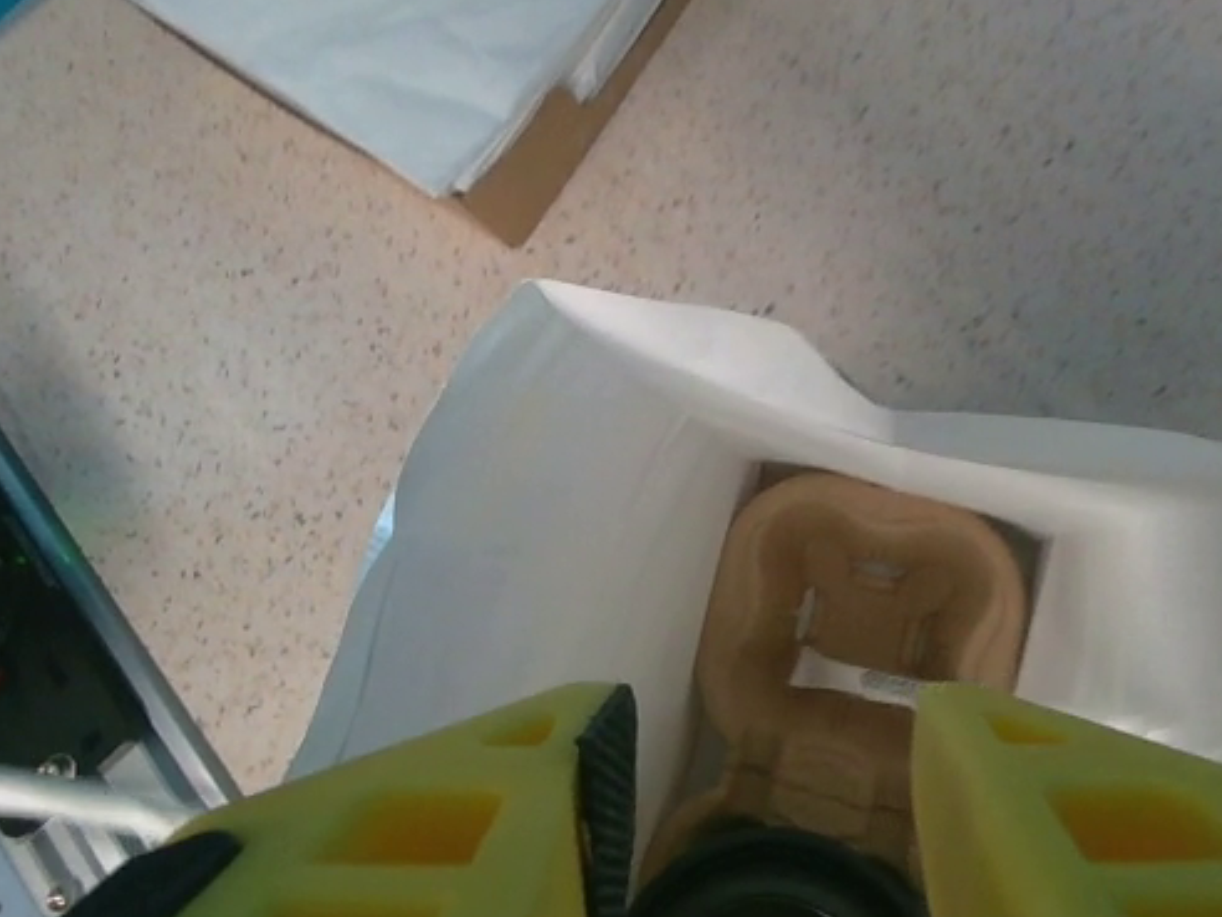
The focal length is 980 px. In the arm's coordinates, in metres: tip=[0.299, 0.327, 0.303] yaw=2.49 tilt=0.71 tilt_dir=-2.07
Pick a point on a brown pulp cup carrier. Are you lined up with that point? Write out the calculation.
Brown pulp cup carrier: pixel (853, 570)
Where the gripper would land, going straight down: (865, 640)
Error right in the image ≈ -0.004 m
Error up in the image ≈ 0.026 m
Image right, in the arm's axes = (cos(yaw), sin(yaw)) = (cos(2.49), sin(2.49)) = (-0.795, 0.606)
Image up, in the arm's axes = (-sin(yaw), cos(yaw)) = (-0.606, -0.795)
Move = error right · image right + error up · image up = -0.004 · (-0.795, 0.606) + 0.026 · (-0.606, -0.795) = (-0.013, -0.023) m
Target = tip + move = (0.299, 0.327) + (-0.013, -0.023) = (0.286, 0.304) m
Distance to move = √((-0.013)² + (-0.023)²) = 0.026 m
Lined up (within 0.02 m)? 0.026 ≥ 0.02, so no
